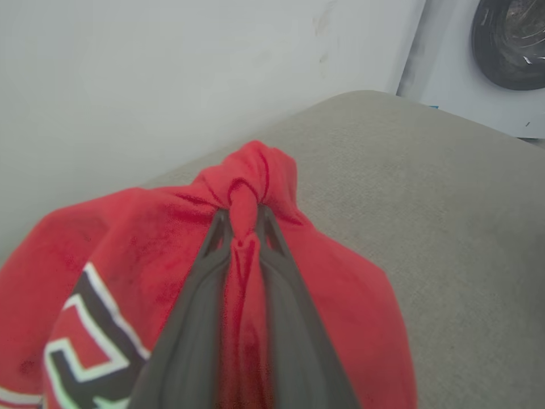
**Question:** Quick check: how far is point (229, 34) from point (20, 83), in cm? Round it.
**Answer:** 34 centimetres

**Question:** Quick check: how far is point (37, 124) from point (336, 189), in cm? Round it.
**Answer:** 42 centimetres

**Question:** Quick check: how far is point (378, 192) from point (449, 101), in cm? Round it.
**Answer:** 95 centimetres

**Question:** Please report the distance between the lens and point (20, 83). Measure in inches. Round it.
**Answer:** 13 inches

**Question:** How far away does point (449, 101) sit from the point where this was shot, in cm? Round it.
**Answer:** 104 centimetres

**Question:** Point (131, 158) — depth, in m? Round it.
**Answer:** 0.49 metres

